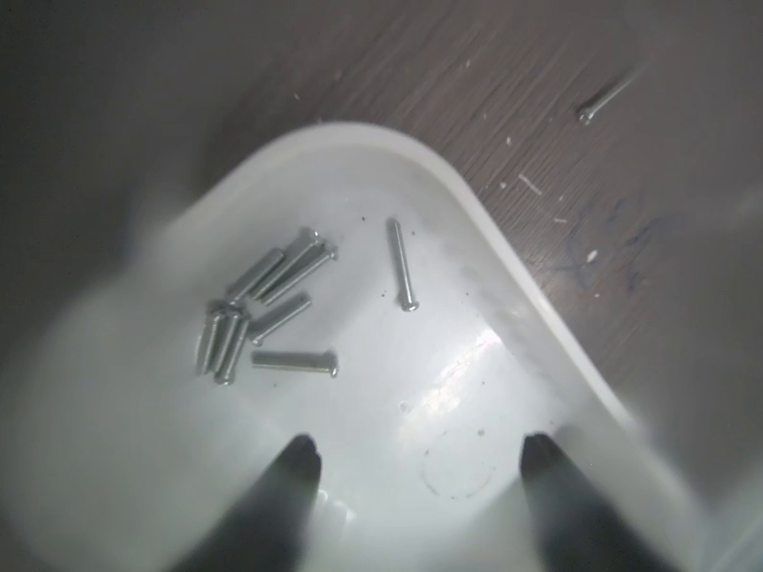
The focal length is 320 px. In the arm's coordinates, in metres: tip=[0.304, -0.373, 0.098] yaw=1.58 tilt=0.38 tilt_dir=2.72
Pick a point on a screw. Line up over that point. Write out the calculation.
Screw: pixel (270, 360)
Where the gripper would land: (386, 359)
Error right in the picture ≈ -0.059 m
Error up in the picture ≈ 0.004 m
Picture right, in the arm's axes = (cos(yaw), sin(yaw)) = (cos(1.58), sin(1.58)) = (-0.009, 1.000)
Picture up, in the arm's axes = (-sin(yaw), cos(yaw)) = (-1.000, -0.009)
Move = error right × picture right + error up × picture up = -0.059 × (-0.009, 1.000) + 0.004 × (-1.000, -0.009) = (-0.003, -0.059) m
Target = tip + move = (0.304, -0.373) + (-0.003, -0.059) = (0.301, -0.432) m
Length of the move = √((-0.003)² + (-0.059)²) = 0.059 m
Lined up to begin with (within 0.02 m)? 0.059 ≥ 0.02, so no
